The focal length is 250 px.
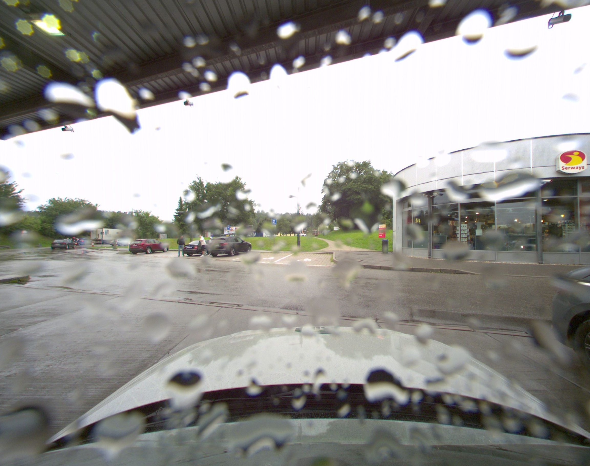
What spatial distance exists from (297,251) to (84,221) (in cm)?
6533

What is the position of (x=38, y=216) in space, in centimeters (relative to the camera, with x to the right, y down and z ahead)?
(-5868, -367, 6137)

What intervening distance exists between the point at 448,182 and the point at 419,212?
20.3 ft

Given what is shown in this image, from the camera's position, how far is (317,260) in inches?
597

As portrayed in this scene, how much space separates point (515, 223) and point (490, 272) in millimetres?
17427

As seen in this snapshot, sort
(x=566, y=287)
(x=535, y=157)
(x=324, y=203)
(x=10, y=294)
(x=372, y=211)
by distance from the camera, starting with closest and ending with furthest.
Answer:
(x=566, y=287), (x=10, y=294), (x=535, y=157), (x=372, y=211), (x=324, y=203)

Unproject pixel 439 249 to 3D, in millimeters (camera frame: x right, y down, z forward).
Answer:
(7830, 874, 12945)

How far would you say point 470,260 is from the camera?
11.6 metres

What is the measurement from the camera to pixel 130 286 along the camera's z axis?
8144mm

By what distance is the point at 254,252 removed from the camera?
78.9 ft

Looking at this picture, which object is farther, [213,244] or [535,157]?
[213,244]

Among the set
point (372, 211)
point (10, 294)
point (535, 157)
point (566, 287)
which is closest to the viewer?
point (566, 287)

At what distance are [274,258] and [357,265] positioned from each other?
764cm

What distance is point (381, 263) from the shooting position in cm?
1113

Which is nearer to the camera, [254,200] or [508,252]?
[508,252]

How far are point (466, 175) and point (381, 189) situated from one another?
33.0 meters

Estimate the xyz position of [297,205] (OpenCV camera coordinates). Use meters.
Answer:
(0.31, -2.60, 23.39)

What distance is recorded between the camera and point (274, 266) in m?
12.7

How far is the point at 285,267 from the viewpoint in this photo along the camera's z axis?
481 inches

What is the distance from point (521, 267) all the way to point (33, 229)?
74.0 m

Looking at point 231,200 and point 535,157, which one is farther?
point 231,200

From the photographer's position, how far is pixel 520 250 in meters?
10.5

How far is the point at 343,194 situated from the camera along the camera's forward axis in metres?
47.1
